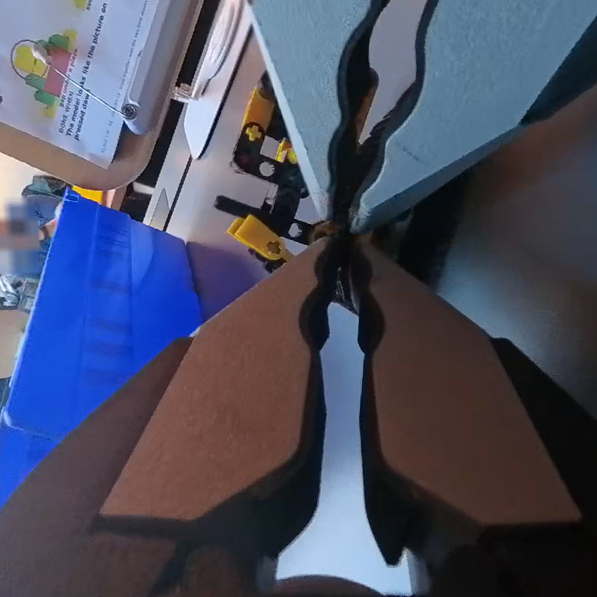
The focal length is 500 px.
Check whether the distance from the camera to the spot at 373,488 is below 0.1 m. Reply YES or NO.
YES
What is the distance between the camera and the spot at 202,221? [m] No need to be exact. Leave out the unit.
0.44
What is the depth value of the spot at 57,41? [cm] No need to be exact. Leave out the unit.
40
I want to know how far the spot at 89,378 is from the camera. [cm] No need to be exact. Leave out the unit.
25
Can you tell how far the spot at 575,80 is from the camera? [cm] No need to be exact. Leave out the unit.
8
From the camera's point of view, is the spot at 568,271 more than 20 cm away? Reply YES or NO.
NO
